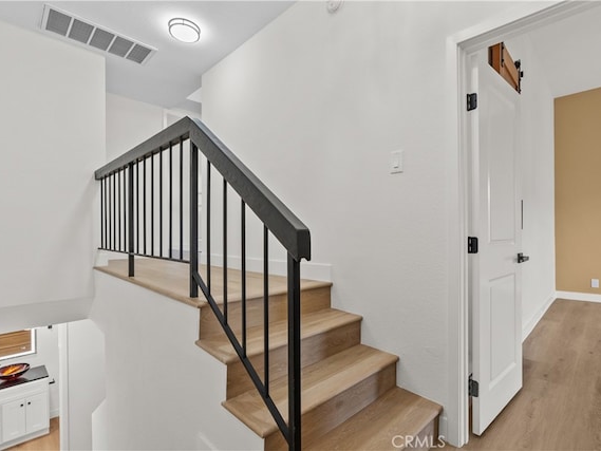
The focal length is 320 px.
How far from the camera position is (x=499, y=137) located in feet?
6.35

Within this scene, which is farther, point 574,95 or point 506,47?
point 574,95

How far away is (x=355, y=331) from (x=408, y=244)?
2.14 ft

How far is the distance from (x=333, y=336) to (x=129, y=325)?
131 cm

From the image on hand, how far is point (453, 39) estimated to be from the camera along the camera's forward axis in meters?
1.64

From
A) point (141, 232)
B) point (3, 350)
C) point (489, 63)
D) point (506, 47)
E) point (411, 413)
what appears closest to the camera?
point (411, 413)

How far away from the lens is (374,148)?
2.03 m

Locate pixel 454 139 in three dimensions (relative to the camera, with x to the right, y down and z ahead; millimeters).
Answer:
(793, -439, 1632)

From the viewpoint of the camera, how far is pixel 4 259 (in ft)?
8.37

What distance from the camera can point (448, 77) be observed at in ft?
5.49

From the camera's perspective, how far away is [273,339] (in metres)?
1.63

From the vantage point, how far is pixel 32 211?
2660mm

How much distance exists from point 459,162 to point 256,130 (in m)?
1.92

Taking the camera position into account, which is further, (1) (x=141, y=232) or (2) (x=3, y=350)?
(2) (x=3, y=350)

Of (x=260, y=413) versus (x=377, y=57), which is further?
(x=377, y=57)

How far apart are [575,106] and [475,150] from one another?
4.69 m

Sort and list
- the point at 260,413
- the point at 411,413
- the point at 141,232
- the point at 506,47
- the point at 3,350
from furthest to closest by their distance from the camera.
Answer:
the point at 3,350, the point at 141,232, the point at 506,47, the point at 411,413, the point at 260,413

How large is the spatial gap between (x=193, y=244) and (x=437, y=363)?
4.60 feet

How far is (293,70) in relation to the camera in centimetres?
263

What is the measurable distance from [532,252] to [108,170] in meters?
4.19

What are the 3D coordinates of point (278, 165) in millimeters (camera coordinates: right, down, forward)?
(-185, -513, 2762)

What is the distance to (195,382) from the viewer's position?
150cm

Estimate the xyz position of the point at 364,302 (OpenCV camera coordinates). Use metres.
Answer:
(0.42, 0.50, 2.06)
